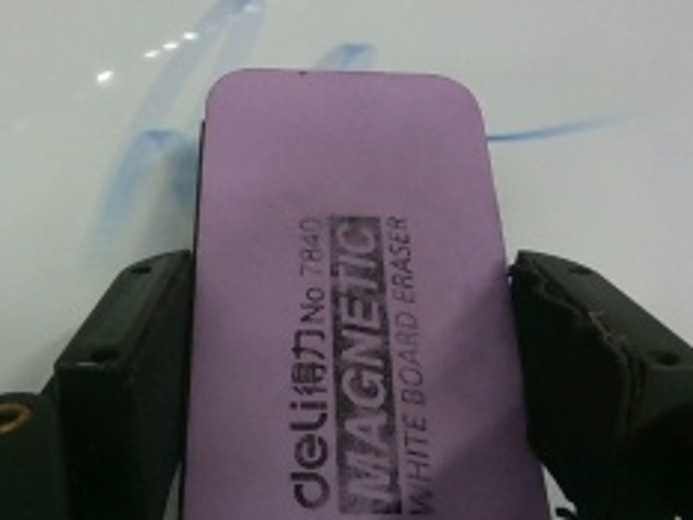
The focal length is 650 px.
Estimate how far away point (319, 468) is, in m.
0.080
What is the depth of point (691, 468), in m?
0.067
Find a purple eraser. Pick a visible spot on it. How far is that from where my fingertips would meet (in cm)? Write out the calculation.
Where the fingertips would meet: pixel (346, 322), depth ~ 11.4 cm
Purple eraser: pixel (367, 509), depth ~ 7.8 cm
Forward = object depth - fingertip depth = 7.8 - 11.4 = -3.6 cm
Right of the fingertips ~ 0.0 cm
Down from the fingertips ~ 2.0 cm
Distance = sqrt(forward**2 + right**2 + down**2) = sqrt((-3.6)**2 + 0.0**2 + 2.0**2) = 4.1 cm
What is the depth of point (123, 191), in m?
0.141
